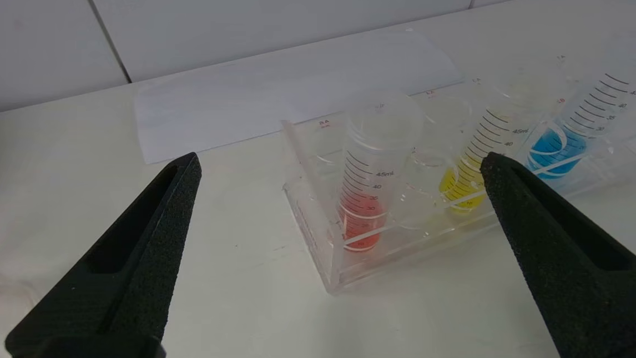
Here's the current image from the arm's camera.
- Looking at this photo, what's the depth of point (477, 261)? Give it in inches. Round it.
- The depth is 9 inches.
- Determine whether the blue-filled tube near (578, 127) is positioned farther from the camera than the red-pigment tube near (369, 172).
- yes
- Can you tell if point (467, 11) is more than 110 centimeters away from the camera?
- no
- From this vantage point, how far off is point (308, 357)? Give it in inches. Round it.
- Around 8 inches.
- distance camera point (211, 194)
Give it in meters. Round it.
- The camera is 0.27 meters from point (211, 194).
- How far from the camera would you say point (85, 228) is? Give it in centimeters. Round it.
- About 25 centimeters.
